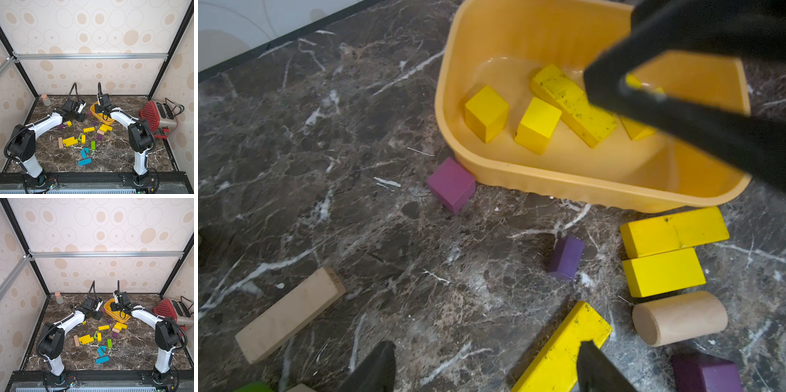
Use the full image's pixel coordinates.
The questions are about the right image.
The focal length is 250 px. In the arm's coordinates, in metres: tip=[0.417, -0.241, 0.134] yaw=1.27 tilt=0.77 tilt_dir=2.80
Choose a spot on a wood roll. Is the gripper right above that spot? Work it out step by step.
Wood roll: pixel (679, 319)
Going straight down, the gripper lands at: (480, 321)
Offset right in the image ≈ 0.152 m
Offset up in the image ≈ 0.002 m
Image right, in the arm's axes = (cos(yaw), sin(yaw)) = (cos(1.27), sin(1.27)) = (0.296, 0.955)
Image up, in the arm's axes = (-sin(yaw), cos(yaw)) = (-0.955, 0.296)
Move = offset right × image right + offset up × image up = 0.152 × (0.296, 0.955) + 0.002 × (-0.955, 0.296) = (0.043, 0.146) m
Goal = tip + move = (0.417, -0.241) + (0.043, 0.146) = (0.460, -0.095) m
Length of the move = √(0.043² + 0.146²) = 0.152 m
Lined up (within 0.02 m)? 0.152 ≥ 0.02, so no
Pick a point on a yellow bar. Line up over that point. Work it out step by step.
Yellow bar: pixel (560, 361)
Going straight down, the gripper lands at: (480, 321)
Offset right in the image ≈ 0.061 m
Offset up in the image ≈ -0.027 m
Image right, in the arm's axes = (cos(yaw), sin(yaw)) = (cos(1.27), sin(1.27)) = (0.296, 0.955)
Image up, in the arm's axes = (-sin(yaw), cos(yaw)) = (-0.955, 0.296)
Move = offset right × image right + offset up × image up = 0.061 × (0.296, 0.955) + (-0.027) × (-0.955, 0.296) = (0.044, 0.050) m
Goal = tip + move = (0.417, -0.241) + (0.044, 0.050) = (0.461, -0.191) m
Length of the move = √(0.044² + 0.050²) = 0.067 m
Lined up before moving (within 0.02 m)? 0.067 ≥ 0.02, so no
